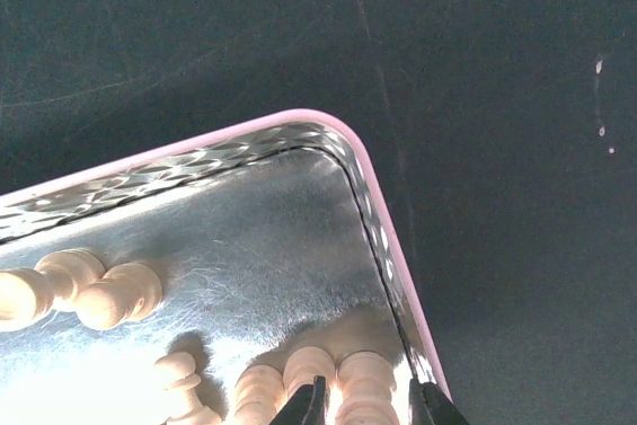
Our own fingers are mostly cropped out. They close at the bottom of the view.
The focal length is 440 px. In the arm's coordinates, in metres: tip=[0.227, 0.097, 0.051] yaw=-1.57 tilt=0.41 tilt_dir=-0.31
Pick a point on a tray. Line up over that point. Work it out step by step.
Tray: pixel (259, 219)
Going straight down, the gripper lands at: (368, 407)
Error right in the picture ≈ -0.027 m
Error up in the picture ≈ 0.041 m
Picture right, in the arm's axes = (cos(yaw), sin(yaw)) = (cos(-1.57), sin(-1.57)) = (0.001, -1.000)
Picture up, in the arm's axes = (-sin(yaw), cos(yaw)) = (1.000, 0.001)
Move = error right × picture right + error up × picture up = -0.027 × (0.001, -1.000) + 0.041 × (1.000, 0.001) = (0.041, 0.027) m
New position = tip + move = (0.227, 0.097) + (0.041, 0.027) = (0.268, 0.124) m
Length of the move = √(0.041² + 0.027²) = 0.049 m
Lined up before the move (within 0.02 m)? 0.049 ≥ 0.02, so no
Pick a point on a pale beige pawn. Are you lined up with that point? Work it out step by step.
Pale beige pawn: pixel (129, 292)
Going straight down, the gripper lands at: (368, 407)
Error right in the picture ≈ -0.058 m
Error up in the picture ≈ 0.023 m
Picture right, in the arm's axes = (cos(yaw), sin(yaw)) = (cos(-1.57), sin(-1.57)) = (0.001, -1.000)
Picture up, in the arm's axes = (-sin(yaw), cos(yaw)) = (1.000, 0.001)
Move = error right × picture right + error up × picture up = -0.058 × (0.001, -1.000) + 0.023 × (1.000, 0.001) = (0.023, 0.058) m
New position = tip + move = (0.227, 0.097) + (0.023, 0.058) = (0.250, 0.155) m
Length of the move = √(0.023² + 0.058²) = 0.062 m
Lined up (within 0.02 m)? 0.062 ≥ 0.02, so no
